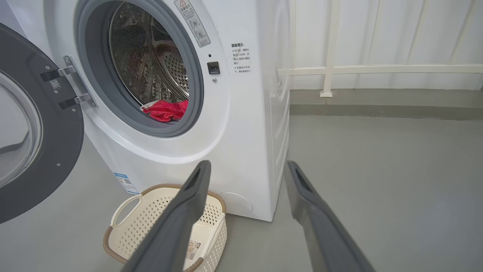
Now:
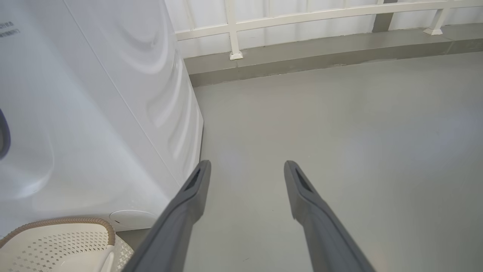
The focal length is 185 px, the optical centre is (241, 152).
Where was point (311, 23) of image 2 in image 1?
[408, 74]
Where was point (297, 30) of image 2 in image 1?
[392, 78]
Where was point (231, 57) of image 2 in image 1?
[321, 95]
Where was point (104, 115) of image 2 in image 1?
[266, 123]
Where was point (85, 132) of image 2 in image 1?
[249, 131]
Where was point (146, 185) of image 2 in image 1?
[262, 177]
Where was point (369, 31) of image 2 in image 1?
[477, 88]
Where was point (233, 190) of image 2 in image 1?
hidden
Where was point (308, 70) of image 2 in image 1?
[399, 117]
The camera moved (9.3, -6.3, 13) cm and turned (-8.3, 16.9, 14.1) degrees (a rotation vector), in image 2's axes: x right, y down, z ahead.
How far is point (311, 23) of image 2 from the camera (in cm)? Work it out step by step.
Same point in image 1: (408, 74)
Lens distortion: too large to triangulate
Depth ~ 111.6 cm
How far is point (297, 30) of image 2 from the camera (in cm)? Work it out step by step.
Same point in image 1: (392, 78)
Lens distortion: small
With the camera's turn undone = (392, 78) rotated by (8.3, -16.9, -14.1) degrees = (303, 34)
Parallax in x = 303 - 297 = 6 px, too small to triangulate
Depth ~ 114.3 cm
